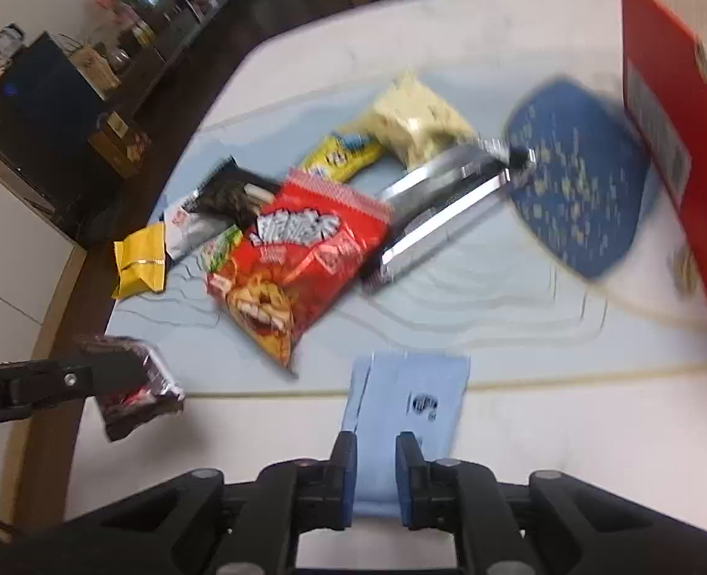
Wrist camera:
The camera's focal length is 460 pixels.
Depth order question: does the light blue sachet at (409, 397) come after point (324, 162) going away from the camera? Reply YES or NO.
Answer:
NO
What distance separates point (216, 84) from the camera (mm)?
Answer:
Roughly 2298 mm.
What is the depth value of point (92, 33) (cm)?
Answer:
Somewhere near 223.9 cm.
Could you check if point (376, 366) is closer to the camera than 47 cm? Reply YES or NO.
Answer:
YES
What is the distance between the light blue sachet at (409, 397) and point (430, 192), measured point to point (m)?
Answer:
Roughly 0.119 m.
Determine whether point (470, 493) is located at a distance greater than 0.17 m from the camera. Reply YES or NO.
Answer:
NO
